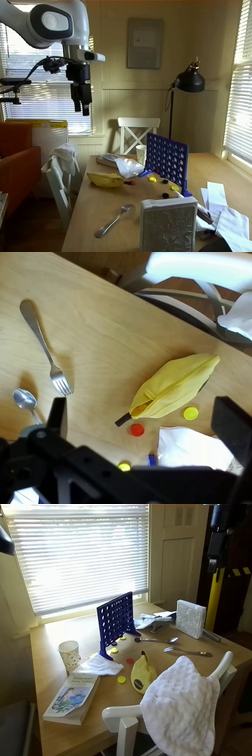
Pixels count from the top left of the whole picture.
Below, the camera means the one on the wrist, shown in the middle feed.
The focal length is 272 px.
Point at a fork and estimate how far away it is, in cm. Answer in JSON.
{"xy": [42, 345], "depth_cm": 53.8}
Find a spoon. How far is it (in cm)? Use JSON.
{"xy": [25, 399], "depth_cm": 57.0}
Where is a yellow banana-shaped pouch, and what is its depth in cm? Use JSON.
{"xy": [174, 386], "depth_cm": 53.4}
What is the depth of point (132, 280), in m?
0.554
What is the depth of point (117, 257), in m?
1.180
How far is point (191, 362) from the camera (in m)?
0.526
